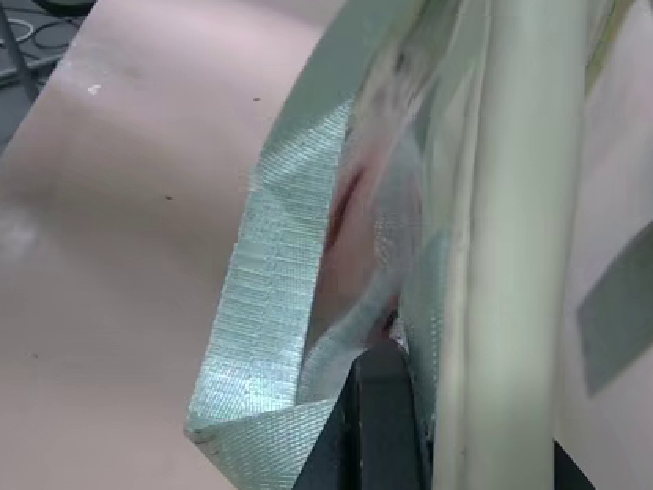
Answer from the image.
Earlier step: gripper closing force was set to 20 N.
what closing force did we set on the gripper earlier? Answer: It was set to 20 N.
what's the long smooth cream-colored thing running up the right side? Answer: a pale tube or rolled edge
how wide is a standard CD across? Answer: A standard CD is 12 cm in diameter.
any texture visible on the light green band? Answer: Yes, it has a fine ribbed weave that catches the light.
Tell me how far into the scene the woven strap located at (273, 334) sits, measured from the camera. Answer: 122 mm
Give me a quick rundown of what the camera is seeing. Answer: It's a close-up of a pale green woven band folded around some sheer, see-through material, with a smooth cream tube-like piece beside it. A black gripper finger reaches in from the bottom. Behind it is a pinkish-beige surface with a few dark specks, and some cables show in the top left corner.
